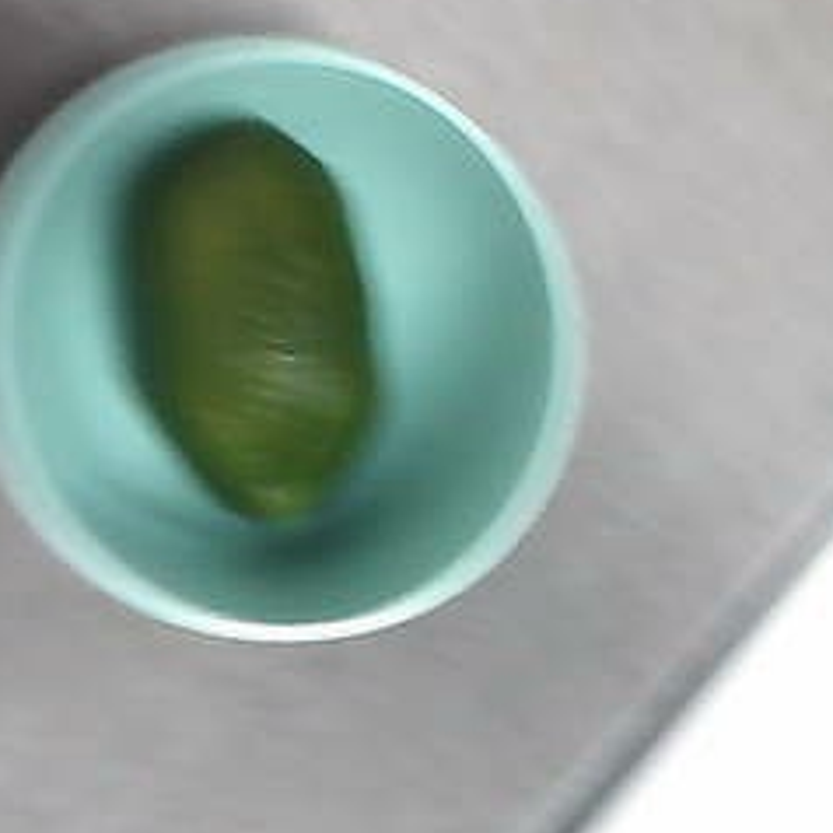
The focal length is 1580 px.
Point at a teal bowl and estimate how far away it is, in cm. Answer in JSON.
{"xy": [474, 299], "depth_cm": 35.5}
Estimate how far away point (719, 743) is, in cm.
37.2
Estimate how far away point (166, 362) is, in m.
0.327
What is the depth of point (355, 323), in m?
0.329
